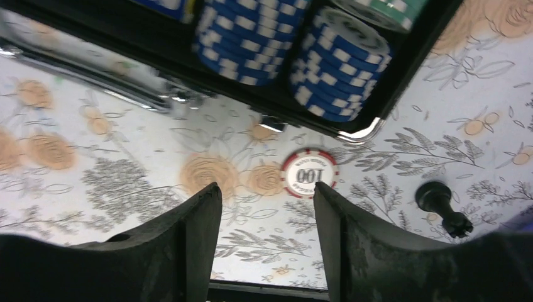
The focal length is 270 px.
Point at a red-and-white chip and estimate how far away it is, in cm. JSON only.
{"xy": [310, 167], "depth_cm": 18.8}
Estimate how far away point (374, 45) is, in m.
0.116
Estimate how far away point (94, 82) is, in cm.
15.0
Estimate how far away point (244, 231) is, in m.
0.217
